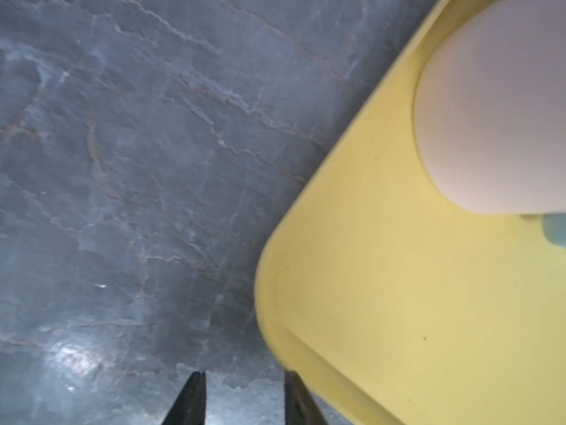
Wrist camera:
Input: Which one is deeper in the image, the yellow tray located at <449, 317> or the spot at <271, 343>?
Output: The yellow tray located at <449, 317>
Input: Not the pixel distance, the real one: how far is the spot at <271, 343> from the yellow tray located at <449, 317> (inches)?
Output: Roughly 3.4 in
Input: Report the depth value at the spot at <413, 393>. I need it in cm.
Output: Roughly 13.0 cm
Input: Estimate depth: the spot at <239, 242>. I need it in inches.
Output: Roughly 4.3 in
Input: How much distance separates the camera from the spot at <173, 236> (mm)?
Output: Roughly 101 mm
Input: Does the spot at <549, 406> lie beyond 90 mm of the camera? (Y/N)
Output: Y
